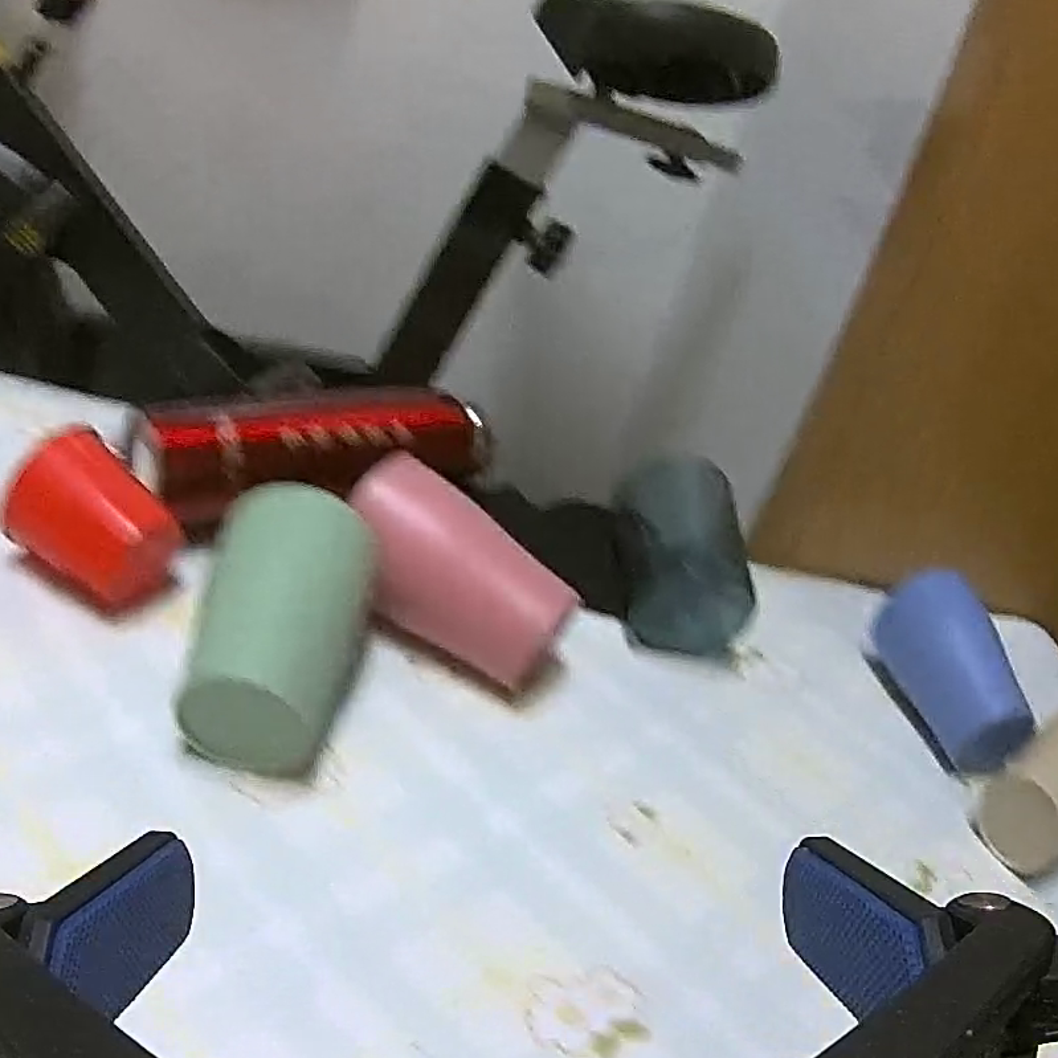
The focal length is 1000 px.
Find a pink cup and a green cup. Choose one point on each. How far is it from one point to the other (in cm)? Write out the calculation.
Pink cup: at (462, 585), depth ≈ 42.1 cm
Green cup: at (278, 628), depth ≈ 35.9 cm
Difference in the image plane ≈ 6.7 cm
Depth difference = 42.1 - 35.9 = 6.2 cm
Straight-line distance = √(difference in the image plane² + depth difference²) = √(6.7² + 6.2²) = 9.1 cm
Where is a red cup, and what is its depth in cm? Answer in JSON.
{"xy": [80, 509], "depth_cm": 38.6}
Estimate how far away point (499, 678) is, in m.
0.43
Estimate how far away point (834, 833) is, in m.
0.44
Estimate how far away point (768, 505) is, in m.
0.66
